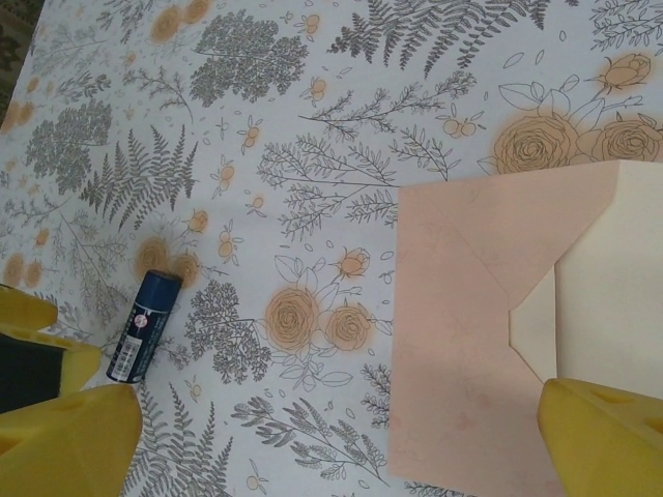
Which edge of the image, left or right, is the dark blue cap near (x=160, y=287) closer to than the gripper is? left
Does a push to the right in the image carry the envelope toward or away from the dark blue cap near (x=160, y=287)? away from
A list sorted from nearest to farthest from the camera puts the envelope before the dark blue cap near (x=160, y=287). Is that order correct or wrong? correct
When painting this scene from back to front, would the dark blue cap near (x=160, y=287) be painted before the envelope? yes
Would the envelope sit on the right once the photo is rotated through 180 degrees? no
